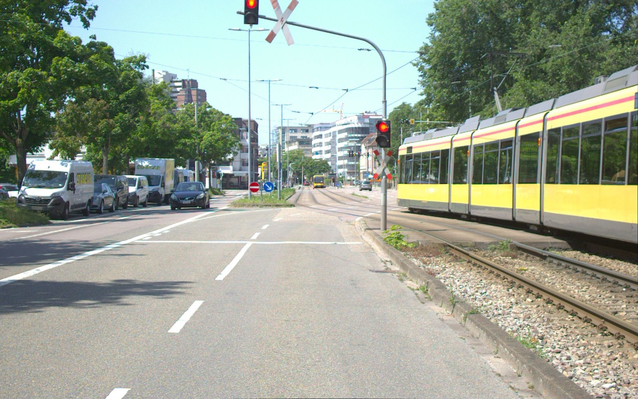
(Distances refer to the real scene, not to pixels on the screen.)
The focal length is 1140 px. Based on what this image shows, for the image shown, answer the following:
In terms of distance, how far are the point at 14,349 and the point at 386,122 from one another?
21.3m

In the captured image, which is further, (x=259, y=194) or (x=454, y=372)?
(x=259, y=194)

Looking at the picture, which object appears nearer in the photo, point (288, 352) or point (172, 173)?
point (288, 352)

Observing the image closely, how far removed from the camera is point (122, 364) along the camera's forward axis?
9.31m

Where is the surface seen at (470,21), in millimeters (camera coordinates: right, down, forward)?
(9629, -10854, 71601)

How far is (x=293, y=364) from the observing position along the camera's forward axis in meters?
9.54

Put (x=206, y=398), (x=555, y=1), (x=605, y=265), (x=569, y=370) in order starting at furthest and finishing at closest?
(x=555, y=1) → (x=605, y=265) → (x=569, y=370) → (x=206, y=398)

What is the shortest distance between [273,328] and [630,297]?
18.8ft

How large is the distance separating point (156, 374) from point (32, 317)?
12.9ft

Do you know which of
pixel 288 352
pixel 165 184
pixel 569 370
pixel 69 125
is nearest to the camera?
pixel 569 370

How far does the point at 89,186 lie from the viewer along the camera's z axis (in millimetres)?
49656

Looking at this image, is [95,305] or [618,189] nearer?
[95,305]

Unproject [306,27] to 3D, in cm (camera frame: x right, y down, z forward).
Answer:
(-27, -453, 3086)

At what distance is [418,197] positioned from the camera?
4830cm

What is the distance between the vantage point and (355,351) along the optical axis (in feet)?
33.8

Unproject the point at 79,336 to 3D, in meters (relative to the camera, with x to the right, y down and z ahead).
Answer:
(-2.28, 1.35, 10.96)

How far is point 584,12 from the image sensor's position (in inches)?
2893

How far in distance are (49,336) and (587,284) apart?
30.0 feet

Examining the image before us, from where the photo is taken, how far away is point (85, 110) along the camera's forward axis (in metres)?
63.1

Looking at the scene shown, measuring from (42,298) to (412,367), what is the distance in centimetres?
668

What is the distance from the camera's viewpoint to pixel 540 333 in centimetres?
1161

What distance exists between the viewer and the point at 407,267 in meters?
20.6

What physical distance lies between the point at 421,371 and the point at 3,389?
3294 mm
